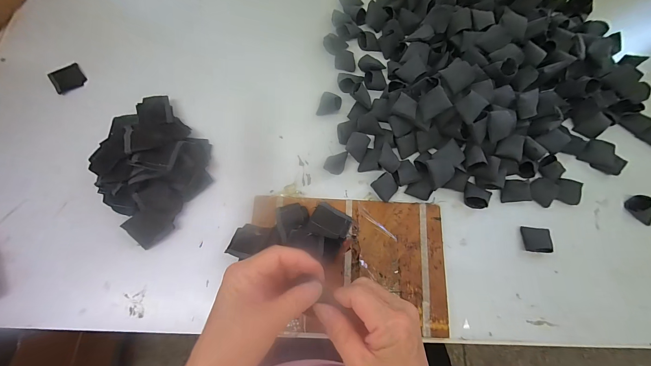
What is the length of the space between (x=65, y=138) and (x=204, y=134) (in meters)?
0.215

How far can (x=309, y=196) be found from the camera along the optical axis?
0.412m

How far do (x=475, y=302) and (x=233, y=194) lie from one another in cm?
37.8

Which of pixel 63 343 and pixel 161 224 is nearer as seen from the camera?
pixel 161 224

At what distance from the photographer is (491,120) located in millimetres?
380

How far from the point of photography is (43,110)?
44.8 cm

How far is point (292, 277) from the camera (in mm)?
223

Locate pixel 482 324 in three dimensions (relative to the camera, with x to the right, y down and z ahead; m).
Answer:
(0.213, 0.192, 0.374)

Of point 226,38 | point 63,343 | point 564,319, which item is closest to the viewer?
point 564,319

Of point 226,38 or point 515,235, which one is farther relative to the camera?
point 226,38

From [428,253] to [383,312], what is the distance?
21.2cm

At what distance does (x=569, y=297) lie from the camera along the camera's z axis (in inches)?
15.31

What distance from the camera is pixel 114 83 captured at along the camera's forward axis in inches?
18.62

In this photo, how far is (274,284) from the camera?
0.705 ft

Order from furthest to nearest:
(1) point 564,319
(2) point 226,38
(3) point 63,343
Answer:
(3) point 63,343, (2) point 226,38, (1) point 564,319

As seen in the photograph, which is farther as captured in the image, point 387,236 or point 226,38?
point 226,38

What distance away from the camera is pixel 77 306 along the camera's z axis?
362 millimetres

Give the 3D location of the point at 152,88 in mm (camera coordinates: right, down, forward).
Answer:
(-300, -165, 478)

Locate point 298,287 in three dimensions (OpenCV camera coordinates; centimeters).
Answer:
(-2.1, 8.4, 22.1)

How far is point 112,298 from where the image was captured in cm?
37.0

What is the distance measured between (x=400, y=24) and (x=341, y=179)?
1.020 feet

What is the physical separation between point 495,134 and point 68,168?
2.083 feet

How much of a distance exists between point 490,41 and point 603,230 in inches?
13.21
